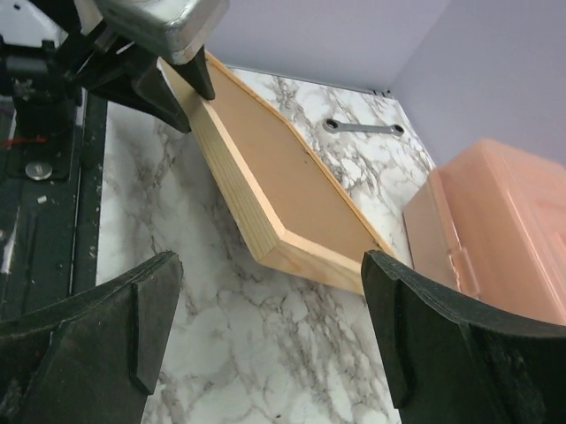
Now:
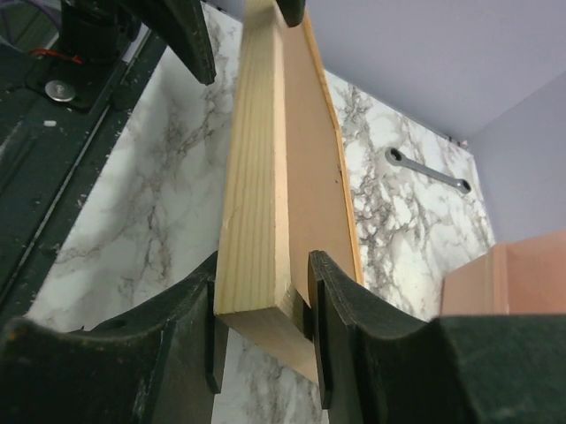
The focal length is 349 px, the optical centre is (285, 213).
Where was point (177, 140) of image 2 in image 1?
[148, 176]
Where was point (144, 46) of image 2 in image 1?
[87, 105]
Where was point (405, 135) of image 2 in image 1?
[335, 103]
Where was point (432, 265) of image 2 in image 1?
[390, 205]
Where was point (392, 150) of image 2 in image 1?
[327, 121]
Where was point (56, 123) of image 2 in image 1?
[46, 197]
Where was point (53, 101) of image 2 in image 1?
[37, 180]
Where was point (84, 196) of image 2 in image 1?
[93, 248]
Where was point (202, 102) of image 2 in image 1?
[156, 136]
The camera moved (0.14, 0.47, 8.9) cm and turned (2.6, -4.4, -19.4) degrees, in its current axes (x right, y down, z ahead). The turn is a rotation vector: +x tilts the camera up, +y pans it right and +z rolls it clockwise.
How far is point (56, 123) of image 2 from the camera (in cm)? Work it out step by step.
In image 1: (46, 197)
Lens distortion: small
Corrected for the turn = (46, 197) rotated by (-2.6, 4.4, 19.4) degrees = (99, 143)
Parallax in x = 99 - 56 = 43 px
Pixels from centre = 99 - 285 = -186 px
Depth = (focal length * move right - pixels from centre * move ahead) / parallax = (349 * 0.14 - (-186) * 8.9) / 43 = (48.86 - (-1655.4)) / 43 = 1704.26 / 43 = 39.6 cm
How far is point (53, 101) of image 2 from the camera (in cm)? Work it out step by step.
In image 1: (37, 180)
Lens distortion: small
Corrected for the turn = (37, 180) rotated by (-2.6, 4.4, 19.4) degrees = (97, 125)
Parallax in x = 97 - 53 = 44 px
Pixels from centre = 97 - 285 = -188 px
Depth = (focal length * move right - pixels from centre * move ahead) / parallax = (349 * 0.14 - (-188) * 8.9) / 44 = (48.86 - (-1673.2)) / 44 = 1722.06 / 44 = 39.1 cm
